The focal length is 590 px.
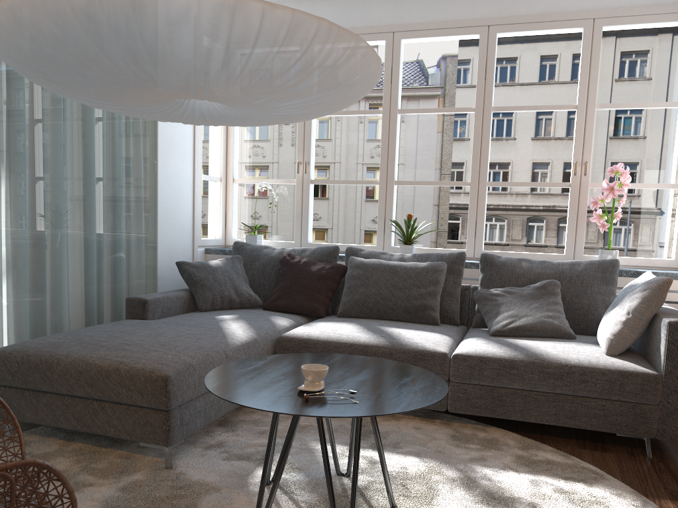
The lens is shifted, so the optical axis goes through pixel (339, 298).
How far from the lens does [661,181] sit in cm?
4958

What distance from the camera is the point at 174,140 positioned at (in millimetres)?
4175

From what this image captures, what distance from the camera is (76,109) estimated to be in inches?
129

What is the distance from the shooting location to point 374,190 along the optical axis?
2410 inches

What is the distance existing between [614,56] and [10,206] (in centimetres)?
5793

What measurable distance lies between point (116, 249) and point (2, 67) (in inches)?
47.2

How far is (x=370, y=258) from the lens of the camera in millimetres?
3954

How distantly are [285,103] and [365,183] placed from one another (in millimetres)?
2392

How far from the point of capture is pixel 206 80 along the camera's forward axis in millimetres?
1914

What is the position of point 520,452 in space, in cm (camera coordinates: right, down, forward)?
(83, 71, 270)

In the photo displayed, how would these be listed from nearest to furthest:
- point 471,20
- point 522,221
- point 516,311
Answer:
point 516,311, point 471,20, point 522,221

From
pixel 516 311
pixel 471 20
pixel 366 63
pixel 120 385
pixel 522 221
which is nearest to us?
pixel 366 63

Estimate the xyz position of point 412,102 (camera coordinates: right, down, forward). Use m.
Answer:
(7.39, -19.56, 58.63)

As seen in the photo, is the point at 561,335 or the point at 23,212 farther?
the point at 561,335

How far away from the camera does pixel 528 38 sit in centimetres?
5402

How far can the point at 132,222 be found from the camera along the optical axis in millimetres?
3803

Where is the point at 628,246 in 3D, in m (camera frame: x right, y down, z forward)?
(25.27, -4.52, 51.20)

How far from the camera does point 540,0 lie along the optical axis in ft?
13.2

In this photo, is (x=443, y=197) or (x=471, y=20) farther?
(x=443, y=197)

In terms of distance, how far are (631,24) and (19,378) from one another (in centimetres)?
418

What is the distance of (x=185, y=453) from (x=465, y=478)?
3.89 feet

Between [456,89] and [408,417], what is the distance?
5961 centimetres

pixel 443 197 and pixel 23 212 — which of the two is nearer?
pixel 23 212
